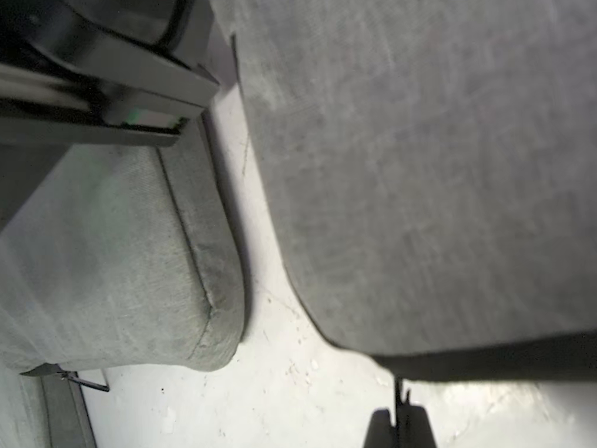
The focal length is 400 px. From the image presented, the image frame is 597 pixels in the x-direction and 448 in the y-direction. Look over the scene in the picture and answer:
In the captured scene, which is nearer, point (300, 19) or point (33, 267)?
point (300, 19)

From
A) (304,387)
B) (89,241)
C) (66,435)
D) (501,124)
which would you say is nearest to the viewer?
(501,124)

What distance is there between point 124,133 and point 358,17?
0.271ft

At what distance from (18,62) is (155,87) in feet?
0.11

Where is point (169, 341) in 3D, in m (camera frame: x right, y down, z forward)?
(-0.051, 0.046, 0.189)

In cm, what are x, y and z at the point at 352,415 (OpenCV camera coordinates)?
(2.2, 6.8, 15.3)

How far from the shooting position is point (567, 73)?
0.176ft

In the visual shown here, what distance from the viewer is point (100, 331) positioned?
0.791ft

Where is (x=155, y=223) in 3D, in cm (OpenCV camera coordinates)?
(-5.3, -0.1, 17.4)

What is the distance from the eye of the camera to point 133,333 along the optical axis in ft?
0.69

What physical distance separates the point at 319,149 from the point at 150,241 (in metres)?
0.11

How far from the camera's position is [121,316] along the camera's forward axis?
21.3cm

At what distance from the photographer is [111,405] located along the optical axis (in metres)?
0.38

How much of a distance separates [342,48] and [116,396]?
1.168 feet

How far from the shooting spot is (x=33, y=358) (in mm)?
357

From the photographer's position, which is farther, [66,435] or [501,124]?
[66,435]

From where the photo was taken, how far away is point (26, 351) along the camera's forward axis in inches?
13.95

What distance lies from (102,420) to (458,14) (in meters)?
0.44

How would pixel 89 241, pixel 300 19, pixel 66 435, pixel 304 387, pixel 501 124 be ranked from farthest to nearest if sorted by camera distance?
pixel 66 435, pixel 89 241, pixel 304 387, pixel 300 19, pixel 501 124

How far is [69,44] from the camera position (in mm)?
94

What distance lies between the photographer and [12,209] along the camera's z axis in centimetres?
13.0

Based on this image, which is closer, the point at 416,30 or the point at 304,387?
the point at 416,30

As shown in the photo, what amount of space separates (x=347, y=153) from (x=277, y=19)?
1.30 inches
